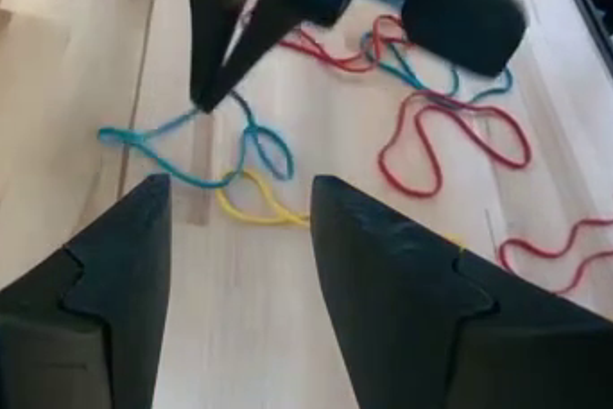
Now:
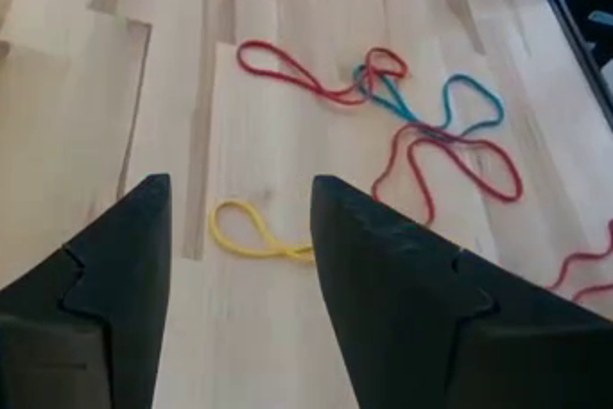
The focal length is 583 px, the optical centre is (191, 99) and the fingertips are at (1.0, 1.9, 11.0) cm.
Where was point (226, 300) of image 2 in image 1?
[233, 267]
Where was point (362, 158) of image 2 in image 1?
[369, 126]
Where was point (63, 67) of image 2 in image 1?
[65, 35]
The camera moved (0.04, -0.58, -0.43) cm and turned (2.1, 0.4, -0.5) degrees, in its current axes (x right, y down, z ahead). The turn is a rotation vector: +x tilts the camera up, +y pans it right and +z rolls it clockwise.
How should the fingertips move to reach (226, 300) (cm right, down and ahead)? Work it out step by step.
Same point in image 1: (233, 267)
Lens distortion: small
Corrected for the turn = (233, 267) rotated by (-2.1, -0.4, 0.5) degrees = (228, 291)
Shift in y = 291 − 300 = -9 px, too small to triangulate
Depth by eye ≈ 27.7 cm
Right of the camera = (x − centre x) × depth ÷ focal length = (226 − 191) × 27.7 ÷ 583 = 1.7 cm
Down from the camera = (y − centre y) × depth ÷ focal length = (300 − 99) × 27.7 ÷ 583 = 9.6 cm
From the fingertips = (right, down, depth) − fingertips = (1.7, 9.6, 27.7) − (1.0, 1.9, 11.0) = (0.7, 7.7, 16.7) cm
If I closed now, would that point be between the fingertips? no
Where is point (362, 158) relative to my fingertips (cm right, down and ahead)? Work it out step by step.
Same point in image 1: (369, 126)
Lens distortion: small
Corrected for the turn = (369, 126) rotated by (-2.1, -0.4, 0.5) degrees = (365, 149)
Shift in y = 149 − 158 = -9 px, too small to triangulate
Depth by eye ≈ 35.7 cm
Right of the camera ≈ 10.6 cm
Down from the camera ≈ 3.7 cm
From the fingertips = (right, down, depth) − fingertips = (10.6, 3.7, 35.7) − (1.0, 1.9, 11.0) = (9.6, 1.8, 24.7) cm
If I closed now, would that point be between the fingertips? no
